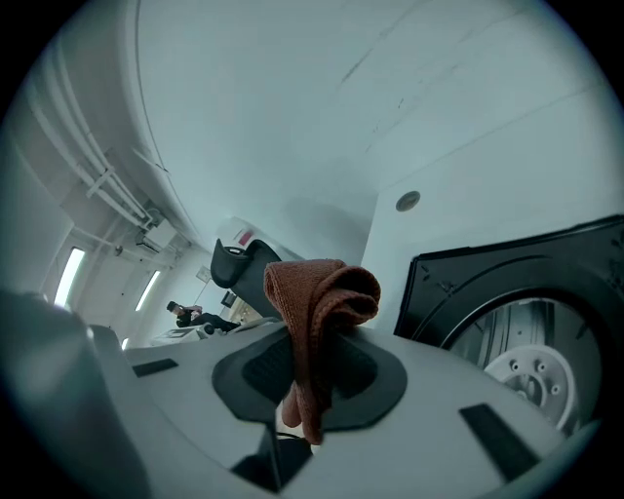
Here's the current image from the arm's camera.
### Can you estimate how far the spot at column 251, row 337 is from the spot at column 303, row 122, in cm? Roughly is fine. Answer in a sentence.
The spot at column 303, row 122 and the spot at column 251, row 337 are 52 cm apart.

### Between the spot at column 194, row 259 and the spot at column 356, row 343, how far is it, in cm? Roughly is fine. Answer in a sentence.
Between the spot at column 356, row 343 and the spot at column 194, row 259, the distance is 540 cm.

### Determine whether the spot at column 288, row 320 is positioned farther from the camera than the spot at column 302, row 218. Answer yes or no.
no

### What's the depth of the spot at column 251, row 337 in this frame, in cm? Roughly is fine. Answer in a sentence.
In this image, the depth of the spot at column 251, row 337 is roughly 7 cm.

